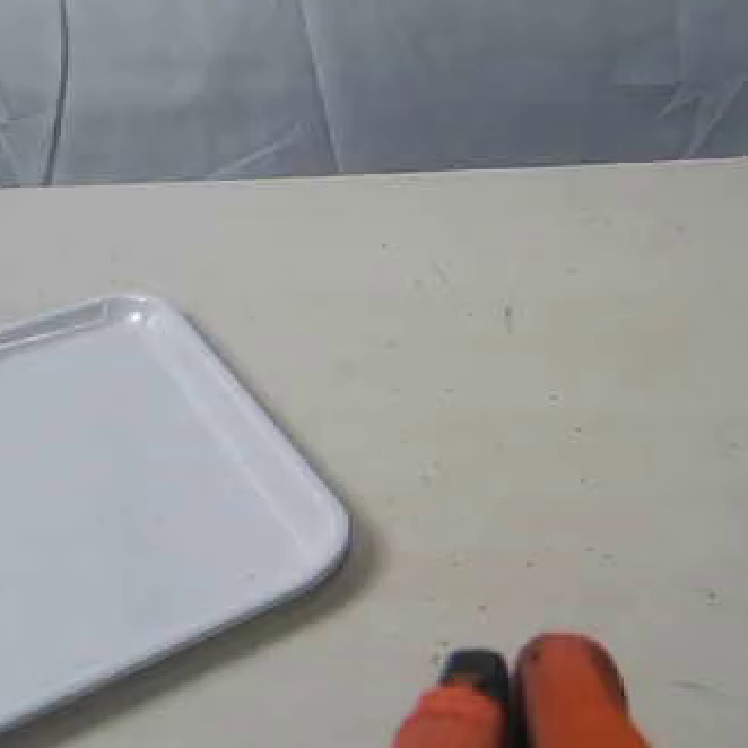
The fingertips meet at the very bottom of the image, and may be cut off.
(1) How far does the hand have to reach forward to get level with the tray at (23, 520), in centimeters? Round it. Number only.
Solution: 29
(2) Where is the tray at (23, 520) left-right relative to the gripper fingers, and how far, in centimeters? Round it.
Solution: left 18
